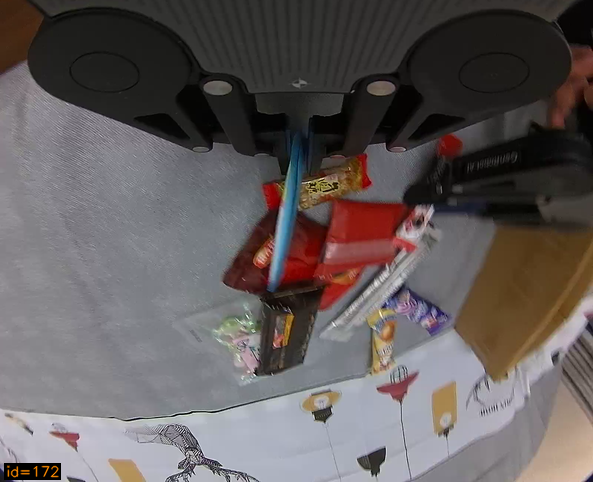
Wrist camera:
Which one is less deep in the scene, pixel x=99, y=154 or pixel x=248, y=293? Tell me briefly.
Pixel x=99, y=154 is in front.
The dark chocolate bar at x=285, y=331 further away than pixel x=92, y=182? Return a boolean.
True
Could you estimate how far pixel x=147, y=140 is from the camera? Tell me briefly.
About 133mm.
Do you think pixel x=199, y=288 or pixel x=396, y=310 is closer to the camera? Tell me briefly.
That would be pixel x=199, y=288.
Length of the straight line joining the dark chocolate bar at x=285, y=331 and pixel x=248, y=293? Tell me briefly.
It comes to 43mm.
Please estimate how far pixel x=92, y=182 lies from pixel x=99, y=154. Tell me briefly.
About 19mm.
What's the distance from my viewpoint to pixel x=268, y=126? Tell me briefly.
Around 89mm.
